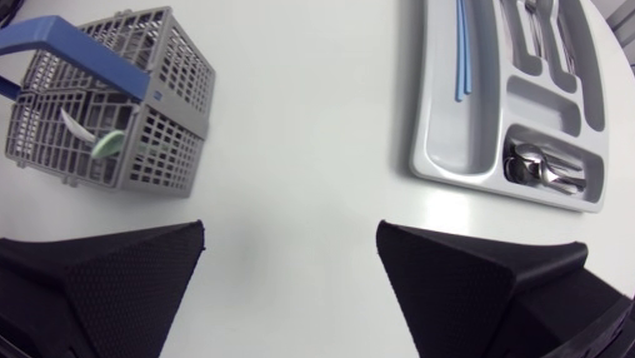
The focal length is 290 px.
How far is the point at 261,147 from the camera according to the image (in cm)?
27.5

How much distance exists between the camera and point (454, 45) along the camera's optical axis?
27.7 cm

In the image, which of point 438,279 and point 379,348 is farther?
point 379,348

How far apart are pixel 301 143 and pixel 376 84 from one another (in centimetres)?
9.9

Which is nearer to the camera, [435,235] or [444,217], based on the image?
[435,235]

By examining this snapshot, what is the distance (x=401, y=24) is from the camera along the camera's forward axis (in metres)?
0.284

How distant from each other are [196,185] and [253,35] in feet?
0.594

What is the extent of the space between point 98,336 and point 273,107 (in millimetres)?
264

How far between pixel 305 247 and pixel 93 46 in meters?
0.233

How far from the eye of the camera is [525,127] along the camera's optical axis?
0.741ft

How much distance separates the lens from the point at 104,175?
0.156 meters

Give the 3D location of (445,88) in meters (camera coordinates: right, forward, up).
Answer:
(0.139, 0.272, 0.094)

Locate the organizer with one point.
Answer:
[436,109]

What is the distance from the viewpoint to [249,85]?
0.284 m

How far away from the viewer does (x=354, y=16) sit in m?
0.288

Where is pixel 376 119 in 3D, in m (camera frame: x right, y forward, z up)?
(0.059, 0.273, 0.058)

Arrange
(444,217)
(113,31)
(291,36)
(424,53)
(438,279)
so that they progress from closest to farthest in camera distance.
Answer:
1. (438,279)
2. (113,31)
3. (424,53)
4. (444,217)
5. (291,36)

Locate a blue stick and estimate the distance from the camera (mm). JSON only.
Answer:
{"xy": [461, 25], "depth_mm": 276}

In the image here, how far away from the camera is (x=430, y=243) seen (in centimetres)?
7.3
